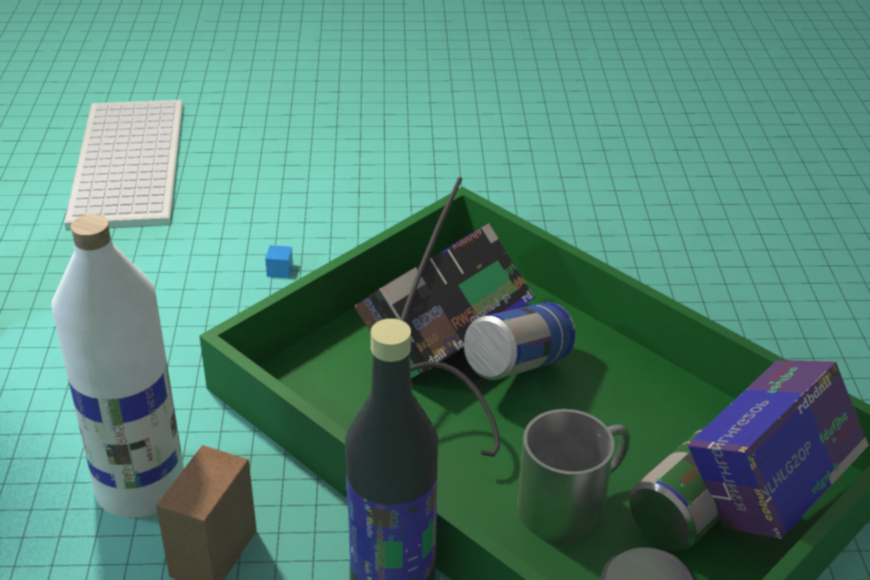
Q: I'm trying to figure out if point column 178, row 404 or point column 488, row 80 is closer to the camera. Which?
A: Point column 178, row 404.
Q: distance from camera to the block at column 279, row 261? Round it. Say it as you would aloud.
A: One hundred forty-four centimetres.
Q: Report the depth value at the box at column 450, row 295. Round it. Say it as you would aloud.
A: One hundred twenty-nine centimetres.
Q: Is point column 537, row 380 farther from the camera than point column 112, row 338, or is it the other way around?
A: Point column 537, row 380.
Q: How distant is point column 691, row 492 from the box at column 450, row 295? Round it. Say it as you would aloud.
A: Thirty-four centimetres.
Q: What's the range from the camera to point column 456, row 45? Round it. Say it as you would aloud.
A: One hundred ninety-four centimetres.
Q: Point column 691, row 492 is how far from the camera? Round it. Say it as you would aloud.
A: One hundred nine centimetres.
